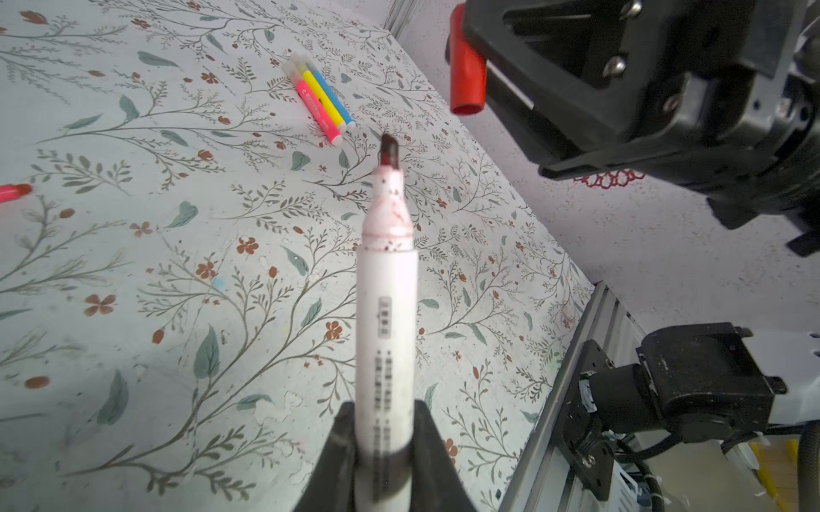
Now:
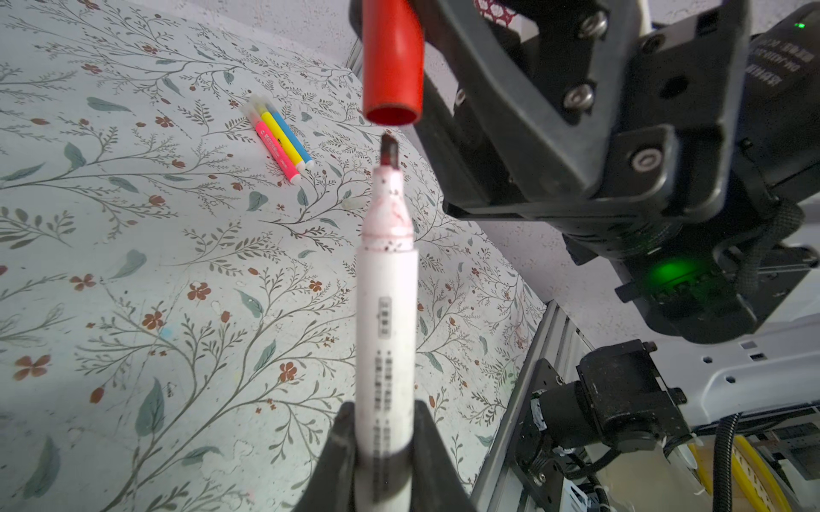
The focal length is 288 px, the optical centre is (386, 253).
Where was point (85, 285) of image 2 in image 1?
[143, 232]
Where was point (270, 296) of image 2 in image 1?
[315, 255]
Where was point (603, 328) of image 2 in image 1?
[659, 313]
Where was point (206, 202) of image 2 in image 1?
[251, 159]
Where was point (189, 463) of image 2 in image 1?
[243, 408]
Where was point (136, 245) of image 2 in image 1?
[188, 197]
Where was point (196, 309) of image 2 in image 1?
[245, 263]
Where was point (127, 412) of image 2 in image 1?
[185, 355]
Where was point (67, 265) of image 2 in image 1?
[127, 212]
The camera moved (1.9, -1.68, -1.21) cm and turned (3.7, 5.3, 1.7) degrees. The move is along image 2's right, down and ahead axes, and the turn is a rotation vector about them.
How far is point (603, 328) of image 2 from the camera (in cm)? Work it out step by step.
In image 1: (659, 313)
Lens distortion: small
With the camera's turn undone = (659, 313) rotated by (-3.7, -5.3, -1.7) degrees = (617, 320)
Shift in x = 617 - 603 = 14 px
Pixels from centre = 617 - 386 = 231 px
Depth = (focal length · move right - pixels from centre · move ahead) / shift = (288 · 1.9 - 231 · (-1.21)) / 14 = (547.2 - (-279.51)) / 14 = 826.71 / 14 = 59.1 cm
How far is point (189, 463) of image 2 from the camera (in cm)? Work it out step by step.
In image 1: (243, 408)
Lens distortion: small, but non-square pixels can throw off triangulation
Depth ≈ 17.9 cm
